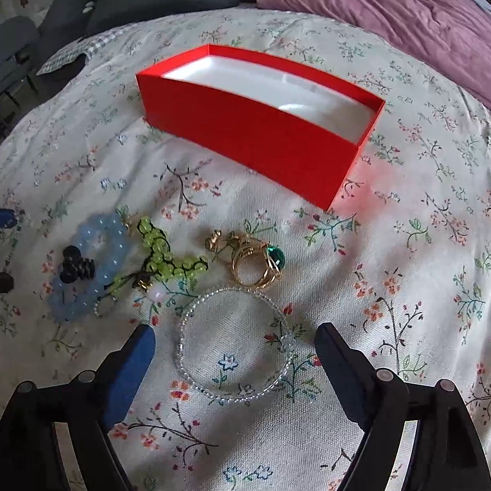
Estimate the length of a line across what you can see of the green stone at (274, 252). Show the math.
Real span ≈ 1.4 cm
Edge pixels: (269, 245), (284, 265)
Span in the image = √((284 - 269)² + (265 - 245)²) = 25 px
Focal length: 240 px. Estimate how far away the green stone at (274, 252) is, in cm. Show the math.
Distance from the camera = focal length × real span / span in the image = 240 × 1.4 / 25 = 13.4 cm
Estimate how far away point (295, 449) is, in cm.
9.0
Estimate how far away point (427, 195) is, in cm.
15.2
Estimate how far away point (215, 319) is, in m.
0.13
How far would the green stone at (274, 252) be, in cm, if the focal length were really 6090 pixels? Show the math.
Distance from the camera = focal length × real span / span in the image = 6090 × 1.4 / 25 = 341.0 cm
